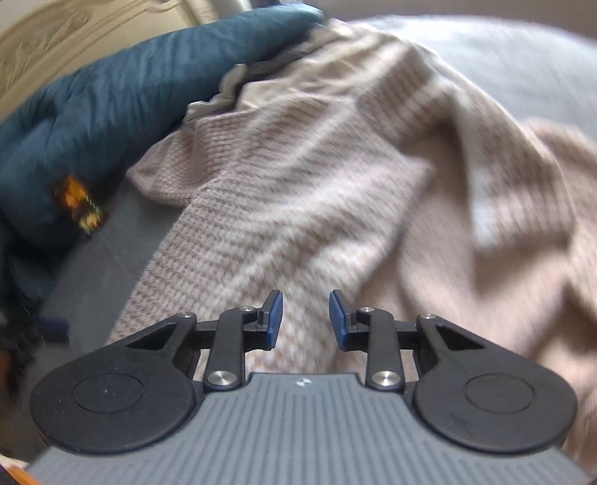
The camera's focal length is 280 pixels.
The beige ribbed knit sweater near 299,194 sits 31.1cm from the camera.
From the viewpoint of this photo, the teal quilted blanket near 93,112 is 55.3cm away.
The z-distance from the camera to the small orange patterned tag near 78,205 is 55.6cm.
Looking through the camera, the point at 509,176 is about 19.9cm away.
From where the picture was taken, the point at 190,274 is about 30.1cm away.
